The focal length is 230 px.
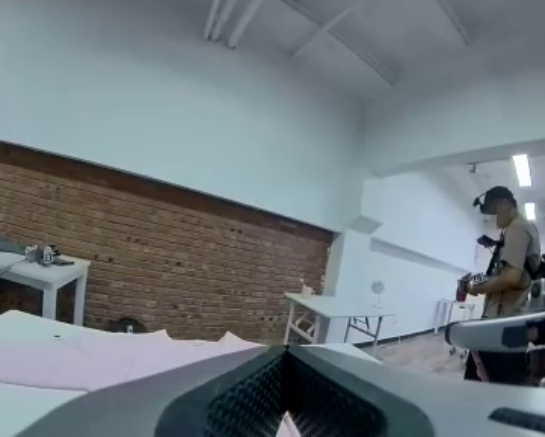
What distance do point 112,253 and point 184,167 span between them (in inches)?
34.79

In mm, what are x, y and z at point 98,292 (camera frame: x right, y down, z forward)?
(-1348, 547, 1456)

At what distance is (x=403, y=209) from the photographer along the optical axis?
2.858 metres

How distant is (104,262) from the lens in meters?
1.508

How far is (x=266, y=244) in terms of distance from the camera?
2.146 metres

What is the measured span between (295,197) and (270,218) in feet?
1.011

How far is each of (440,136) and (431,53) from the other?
0.970 metres

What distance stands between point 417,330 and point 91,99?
526.1cm

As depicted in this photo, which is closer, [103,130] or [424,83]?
[103,130]

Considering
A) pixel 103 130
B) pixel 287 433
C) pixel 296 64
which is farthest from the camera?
pixel 296 64

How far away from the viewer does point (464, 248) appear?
3.886 meters

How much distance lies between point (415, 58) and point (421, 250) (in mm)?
2650

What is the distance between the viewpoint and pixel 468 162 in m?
1.532

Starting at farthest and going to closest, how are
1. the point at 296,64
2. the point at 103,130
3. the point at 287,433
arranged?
the point at 296,64 > the point at 103,130 > the point at 287,433

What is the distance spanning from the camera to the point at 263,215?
2130mm

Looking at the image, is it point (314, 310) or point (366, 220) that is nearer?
point (314, 310)

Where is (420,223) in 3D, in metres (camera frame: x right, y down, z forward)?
(2.252, 0.040, 3.065)

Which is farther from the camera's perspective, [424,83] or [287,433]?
[424,83]

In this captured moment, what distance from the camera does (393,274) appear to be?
113.62 inches

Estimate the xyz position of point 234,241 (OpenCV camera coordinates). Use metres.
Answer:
(-0.341, 0.202, 2.010)

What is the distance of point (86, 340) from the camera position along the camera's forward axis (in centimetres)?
48.0

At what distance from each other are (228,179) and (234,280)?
2.976 feet

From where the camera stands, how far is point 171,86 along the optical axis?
1672 millimetres
